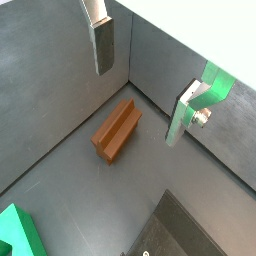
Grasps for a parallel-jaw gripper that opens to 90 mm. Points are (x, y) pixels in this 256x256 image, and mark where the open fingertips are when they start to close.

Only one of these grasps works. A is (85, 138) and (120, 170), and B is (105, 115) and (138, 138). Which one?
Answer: B

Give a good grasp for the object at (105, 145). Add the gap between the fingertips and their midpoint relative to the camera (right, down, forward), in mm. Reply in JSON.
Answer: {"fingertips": [[103, 116], [134, 148]], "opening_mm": 89, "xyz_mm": [-13, 3, 321]}

